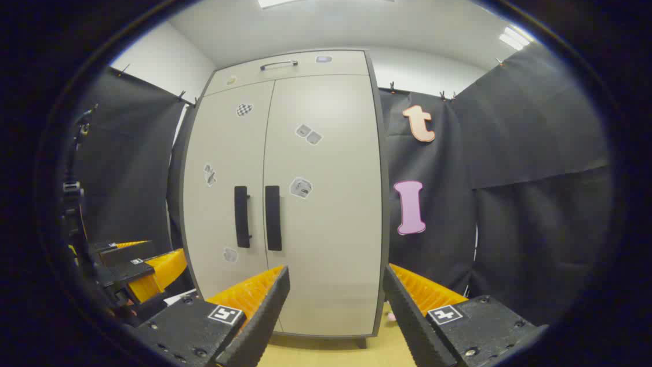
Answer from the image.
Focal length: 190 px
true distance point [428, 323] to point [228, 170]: 46.6 cm.
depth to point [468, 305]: 5.4 cm.
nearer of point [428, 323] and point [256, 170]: Point [428, 323].
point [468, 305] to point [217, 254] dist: 50.3 cm.
